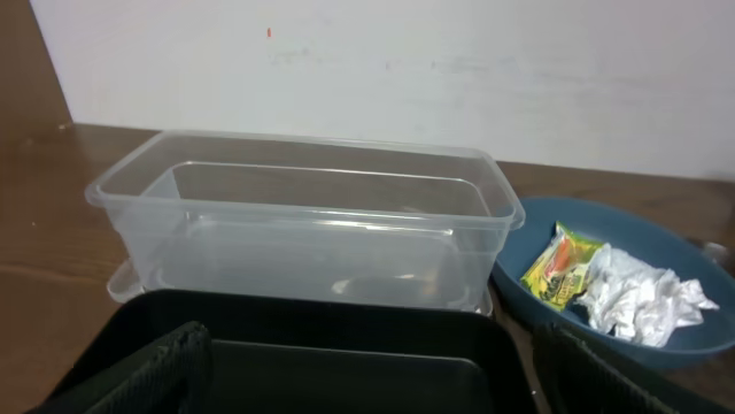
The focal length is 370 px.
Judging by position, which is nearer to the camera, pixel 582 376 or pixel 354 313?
pixel 582 376

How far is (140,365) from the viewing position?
2.69 inches

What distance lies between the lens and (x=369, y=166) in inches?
14.95

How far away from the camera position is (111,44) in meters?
0.578

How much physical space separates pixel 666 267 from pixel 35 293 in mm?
567

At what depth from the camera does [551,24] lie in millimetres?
512

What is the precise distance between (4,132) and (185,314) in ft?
1.680

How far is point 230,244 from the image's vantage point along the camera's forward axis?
27.8 centimetres

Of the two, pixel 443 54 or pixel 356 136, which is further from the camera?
pixel 356 136

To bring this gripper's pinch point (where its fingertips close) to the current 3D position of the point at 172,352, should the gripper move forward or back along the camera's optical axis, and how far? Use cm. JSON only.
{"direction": "back", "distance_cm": 1.8}

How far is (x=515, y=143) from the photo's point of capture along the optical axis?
0.600m

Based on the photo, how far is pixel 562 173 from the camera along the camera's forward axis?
588 millimetres

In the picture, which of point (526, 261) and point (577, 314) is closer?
point (577, 314)

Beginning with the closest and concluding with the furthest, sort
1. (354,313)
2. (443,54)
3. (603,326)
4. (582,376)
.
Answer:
(582,376) < (354,313) < (603,326) < (443,54)

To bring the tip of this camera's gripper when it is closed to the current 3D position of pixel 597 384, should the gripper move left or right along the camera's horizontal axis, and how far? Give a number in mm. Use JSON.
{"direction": "right", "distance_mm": 44}

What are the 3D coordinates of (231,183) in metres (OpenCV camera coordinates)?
(-0.143, -0.025, 0.383)

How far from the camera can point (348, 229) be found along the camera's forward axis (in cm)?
26.6

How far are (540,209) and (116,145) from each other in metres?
0.609

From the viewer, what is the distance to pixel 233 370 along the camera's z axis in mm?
259

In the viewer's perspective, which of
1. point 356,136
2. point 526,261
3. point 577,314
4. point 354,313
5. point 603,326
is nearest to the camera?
point 354,313

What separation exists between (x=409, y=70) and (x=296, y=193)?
0.289 m

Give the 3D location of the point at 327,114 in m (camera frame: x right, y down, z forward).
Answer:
(-0.069, -0.151, 0.605)

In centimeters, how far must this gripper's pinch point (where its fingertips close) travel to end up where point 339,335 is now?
19.3

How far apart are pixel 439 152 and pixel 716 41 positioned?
1.492 ft

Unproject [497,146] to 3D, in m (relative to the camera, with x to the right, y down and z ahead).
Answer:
(0.207, -0.099, 0.606)

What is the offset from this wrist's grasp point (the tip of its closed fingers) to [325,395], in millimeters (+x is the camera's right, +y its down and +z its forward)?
(-29, 92, 154)

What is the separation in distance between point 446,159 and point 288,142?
0.157 meters
